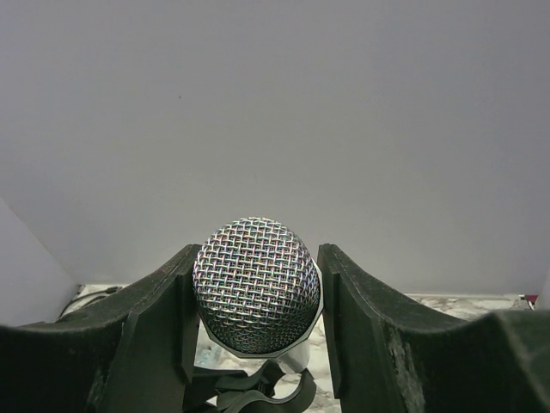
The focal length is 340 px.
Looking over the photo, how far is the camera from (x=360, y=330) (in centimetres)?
8.0

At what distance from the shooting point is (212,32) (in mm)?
493

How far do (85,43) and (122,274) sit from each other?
0.612m

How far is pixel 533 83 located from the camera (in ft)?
1.498

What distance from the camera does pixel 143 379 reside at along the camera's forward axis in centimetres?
7.8

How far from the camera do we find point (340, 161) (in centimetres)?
58.8

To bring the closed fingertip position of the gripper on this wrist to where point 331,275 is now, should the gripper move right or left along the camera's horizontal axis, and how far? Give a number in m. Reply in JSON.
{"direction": "right", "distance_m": 0.024}

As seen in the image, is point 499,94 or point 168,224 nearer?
point 499,94

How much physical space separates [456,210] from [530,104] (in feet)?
0.670

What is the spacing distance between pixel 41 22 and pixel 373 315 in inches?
26.97

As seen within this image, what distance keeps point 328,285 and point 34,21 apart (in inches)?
26.08

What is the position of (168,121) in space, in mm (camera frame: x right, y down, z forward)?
(-194, -155, 602)

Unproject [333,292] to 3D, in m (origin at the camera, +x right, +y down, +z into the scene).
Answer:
(0.019, 0.028, 0.115)

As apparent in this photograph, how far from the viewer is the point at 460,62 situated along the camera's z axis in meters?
0.456

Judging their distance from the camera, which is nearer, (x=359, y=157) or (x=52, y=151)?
(x=359, y=157)

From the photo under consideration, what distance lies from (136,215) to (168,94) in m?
0.328

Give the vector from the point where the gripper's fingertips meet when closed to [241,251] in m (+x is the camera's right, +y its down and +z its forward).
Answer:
(-0.006, -0.005, -0.037)

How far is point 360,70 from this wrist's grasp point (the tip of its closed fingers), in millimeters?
423

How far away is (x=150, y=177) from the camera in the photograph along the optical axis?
0.694 metres

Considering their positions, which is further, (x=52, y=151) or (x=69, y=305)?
(x=69, y=305)

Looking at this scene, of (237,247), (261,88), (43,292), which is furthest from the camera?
(43,292)

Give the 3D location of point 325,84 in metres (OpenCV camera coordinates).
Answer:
(0.073, -0.187, 0.510)

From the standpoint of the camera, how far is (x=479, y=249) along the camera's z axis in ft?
2.136

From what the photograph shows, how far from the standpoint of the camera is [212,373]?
34.7cm

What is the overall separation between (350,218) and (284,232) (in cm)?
56.5

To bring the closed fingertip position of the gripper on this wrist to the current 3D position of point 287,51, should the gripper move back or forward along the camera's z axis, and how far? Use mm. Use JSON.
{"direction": "forward", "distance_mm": 340}

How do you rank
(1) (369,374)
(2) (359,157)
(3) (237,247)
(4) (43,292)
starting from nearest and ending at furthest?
(1) (369,374) < (3) (237,247) < (2) (359,157) < (4) (43,292)
